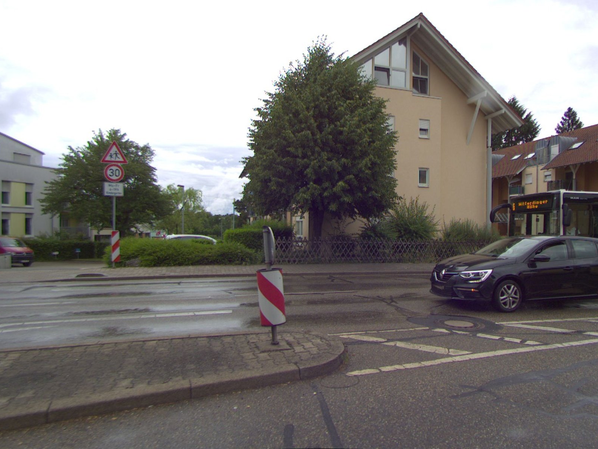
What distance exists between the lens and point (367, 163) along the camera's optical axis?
44.2 ft

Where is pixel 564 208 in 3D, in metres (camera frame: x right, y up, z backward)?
(8.36, 0.48, -11.07)

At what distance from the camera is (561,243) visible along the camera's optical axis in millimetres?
7790

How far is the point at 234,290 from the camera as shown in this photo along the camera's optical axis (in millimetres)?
15614

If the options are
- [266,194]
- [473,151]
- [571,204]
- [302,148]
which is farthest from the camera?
[473,151]

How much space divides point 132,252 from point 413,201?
504 inches

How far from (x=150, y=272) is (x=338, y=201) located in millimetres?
7807

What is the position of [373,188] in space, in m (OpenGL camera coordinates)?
(2.93, 1.36, -14.16)

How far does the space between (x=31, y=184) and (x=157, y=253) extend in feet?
107

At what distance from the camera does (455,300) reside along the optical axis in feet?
24.5

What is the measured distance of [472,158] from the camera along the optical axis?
22984mm

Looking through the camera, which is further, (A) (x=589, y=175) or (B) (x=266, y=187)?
(A) (x=589, y=175)

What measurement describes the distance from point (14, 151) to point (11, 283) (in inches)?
1458

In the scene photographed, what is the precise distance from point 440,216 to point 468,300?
16.1m

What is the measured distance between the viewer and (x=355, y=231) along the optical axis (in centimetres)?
1691

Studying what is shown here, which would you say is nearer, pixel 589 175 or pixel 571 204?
pixel 571 204

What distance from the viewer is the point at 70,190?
3483 cm

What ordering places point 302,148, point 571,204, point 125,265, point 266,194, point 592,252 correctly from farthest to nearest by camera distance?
point 266,194 → point 302,148 → point 125,265 → point 571,204 → point 592,252

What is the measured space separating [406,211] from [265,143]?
7396 mm

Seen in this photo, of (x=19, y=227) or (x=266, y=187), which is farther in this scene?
(x=19, y=227)

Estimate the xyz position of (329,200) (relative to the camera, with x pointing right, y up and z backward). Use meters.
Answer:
(1.16, 0.86, -13.96)

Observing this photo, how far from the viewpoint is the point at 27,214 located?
123 ft

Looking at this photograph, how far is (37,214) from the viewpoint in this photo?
126 feet
